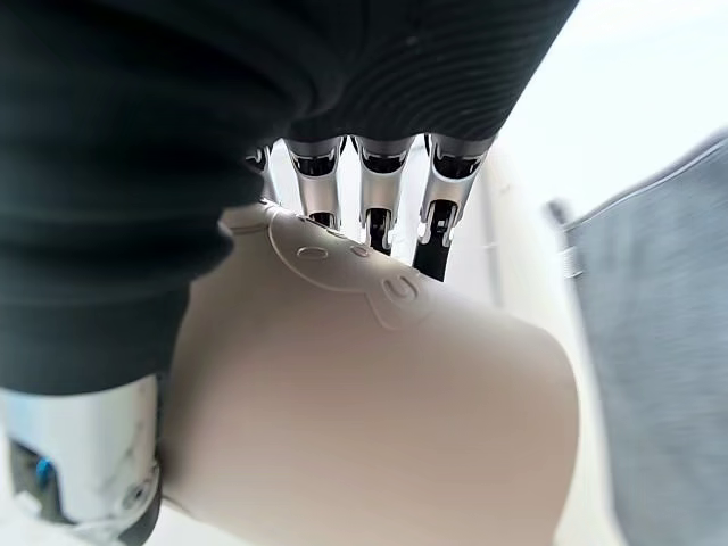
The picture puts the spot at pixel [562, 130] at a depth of 0.35 metres.
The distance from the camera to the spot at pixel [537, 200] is 0.45 metres.
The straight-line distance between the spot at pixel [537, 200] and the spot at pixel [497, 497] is 0.44 metres.
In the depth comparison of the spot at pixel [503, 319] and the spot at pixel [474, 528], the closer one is the spot at pixel [474, 528].
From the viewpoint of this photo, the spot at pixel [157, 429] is 0.08 metres away.
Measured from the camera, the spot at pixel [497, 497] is 0.09 metres away.
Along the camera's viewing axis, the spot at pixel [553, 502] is 0.09 metres out.
